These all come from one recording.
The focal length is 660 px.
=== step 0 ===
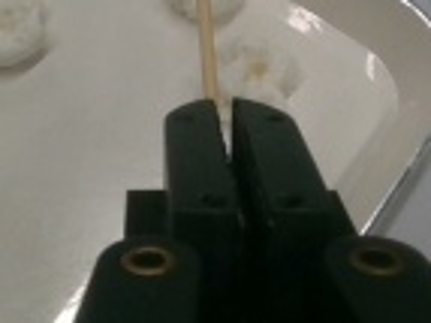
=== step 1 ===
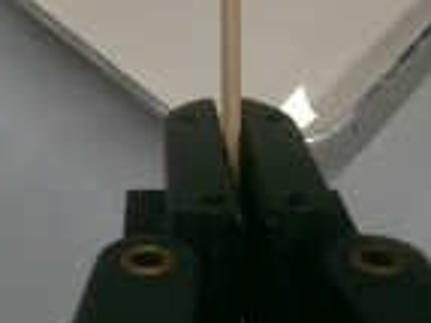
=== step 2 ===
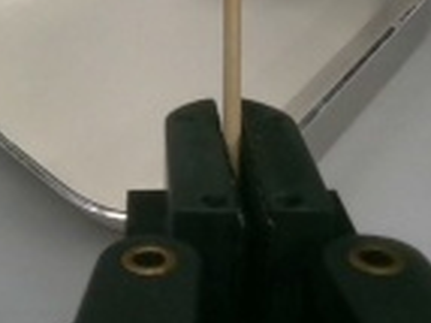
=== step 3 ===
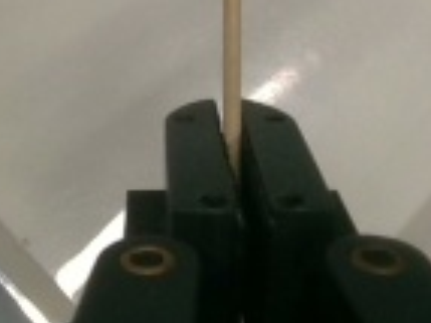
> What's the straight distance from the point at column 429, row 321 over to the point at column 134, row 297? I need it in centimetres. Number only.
2.8
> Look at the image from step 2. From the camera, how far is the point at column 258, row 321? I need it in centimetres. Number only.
8.2
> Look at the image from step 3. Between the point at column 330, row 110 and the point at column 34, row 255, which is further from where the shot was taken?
point at column 330, row 110
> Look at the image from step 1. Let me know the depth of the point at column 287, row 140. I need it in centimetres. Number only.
9.1
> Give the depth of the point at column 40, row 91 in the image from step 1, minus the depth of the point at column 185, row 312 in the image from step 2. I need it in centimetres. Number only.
10.9
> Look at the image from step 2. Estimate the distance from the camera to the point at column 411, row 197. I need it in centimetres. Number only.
17.9
